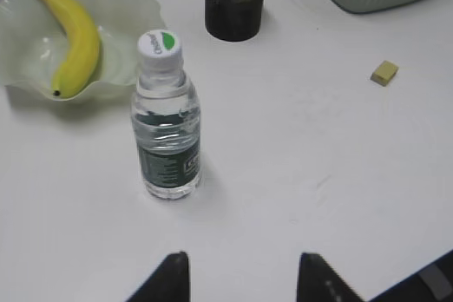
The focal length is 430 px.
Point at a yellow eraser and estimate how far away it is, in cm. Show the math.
Position in the image: (386, 71)
Endpoints: (376, 83), (392, 63)
Size in the image = √((392 − 376)² + (83 − 63)²) = 26 px
Physical size ≈ 3.3 cm
Distance from the camera = focal length × physical size ÷ size in the image = 430 × 3.3 ÷ 26 = 54.6 cm
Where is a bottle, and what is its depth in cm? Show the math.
Position in the image: (165, 106)
Endpoints: (132, 114), (200, 114)
Size in the image = 200 − 132 = 68 px
Physical size ≈ 5.4 cm
Distance from the camera = focal length × physical size ÷ size in the image = 430 × 5.4 ÷ 68 = 34.1 cm
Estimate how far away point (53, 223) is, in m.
0.40
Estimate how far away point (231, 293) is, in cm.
37.6
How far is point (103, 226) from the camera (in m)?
0.41
